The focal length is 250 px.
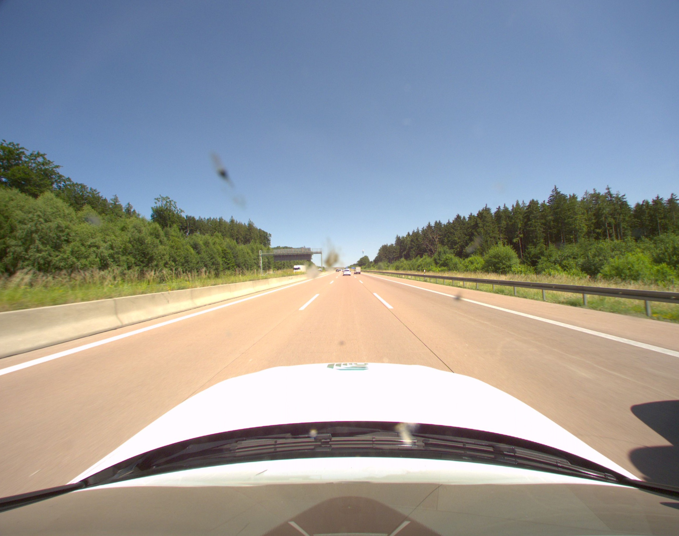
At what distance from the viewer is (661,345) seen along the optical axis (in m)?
4.70

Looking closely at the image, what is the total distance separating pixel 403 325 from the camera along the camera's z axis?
6698 mm

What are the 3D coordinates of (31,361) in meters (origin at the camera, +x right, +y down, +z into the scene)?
(-5.45, 1.64, 4.43)

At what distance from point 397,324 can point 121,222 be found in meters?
65.2

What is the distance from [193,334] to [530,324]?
853 cm

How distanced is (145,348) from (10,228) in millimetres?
44482

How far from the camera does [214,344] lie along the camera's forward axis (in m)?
5.25

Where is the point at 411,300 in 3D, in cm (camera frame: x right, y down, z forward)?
(311, 156, 1180)

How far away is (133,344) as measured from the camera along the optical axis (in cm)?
539

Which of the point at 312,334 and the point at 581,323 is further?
the point at 581,323

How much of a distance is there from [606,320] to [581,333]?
2.35m

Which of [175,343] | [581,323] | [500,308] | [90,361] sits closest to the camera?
[90,361]

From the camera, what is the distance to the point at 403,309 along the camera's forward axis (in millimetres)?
9426

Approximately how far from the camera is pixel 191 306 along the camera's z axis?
10.4 m

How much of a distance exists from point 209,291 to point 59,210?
4528 centimetres

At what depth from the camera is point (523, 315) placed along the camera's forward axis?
7785 mm

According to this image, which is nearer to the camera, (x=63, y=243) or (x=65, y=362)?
(x=65, y=362)

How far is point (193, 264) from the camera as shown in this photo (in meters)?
63.4

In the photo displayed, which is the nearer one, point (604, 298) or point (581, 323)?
point (581, 323)

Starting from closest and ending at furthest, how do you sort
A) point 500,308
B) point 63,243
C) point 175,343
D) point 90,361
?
point 90,361 < point 175,343 < point 500,308 < point 63,243

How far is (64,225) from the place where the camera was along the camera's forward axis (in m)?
34.8

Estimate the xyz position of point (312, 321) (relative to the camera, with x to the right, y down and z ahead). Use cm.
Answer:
(-94, 160, 744)

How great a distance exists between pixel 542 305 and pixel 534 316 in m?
2.73
